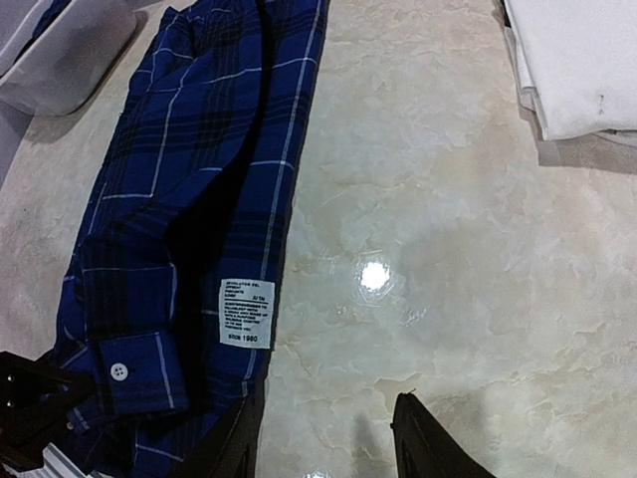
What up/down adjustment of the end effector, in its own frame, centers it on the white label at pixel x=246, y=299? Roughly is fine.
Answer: Move 5 cm down.
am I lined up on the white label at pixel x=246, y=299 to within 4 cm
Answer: no
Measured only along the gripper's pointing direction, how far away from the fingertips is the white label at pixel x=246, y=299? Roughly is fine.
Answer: Looks like 14 cm.
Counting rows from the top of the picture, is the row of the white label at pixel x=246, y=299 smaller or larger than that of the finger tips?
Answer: The row number is smaller for the white label at pixel x=246, y=299.
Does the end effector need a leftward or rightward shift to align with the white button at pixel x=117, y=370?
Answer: Should be left.
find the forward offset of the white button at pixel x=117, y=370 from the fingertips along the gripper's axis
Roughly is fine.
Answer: That'd be 7 cm.
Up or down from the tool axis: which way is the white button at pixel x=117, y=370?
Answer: You'd move down.
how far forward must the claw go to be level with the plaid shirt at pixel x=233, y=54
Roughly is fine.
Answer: 29 cm along the approach axis.
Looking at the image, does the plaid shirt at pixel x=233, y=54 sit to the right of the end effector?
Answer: no
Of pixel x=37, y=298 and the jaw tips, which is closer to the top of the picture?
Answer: Pixel x=37, y=298 is closer to the top edge than the jaw tips.
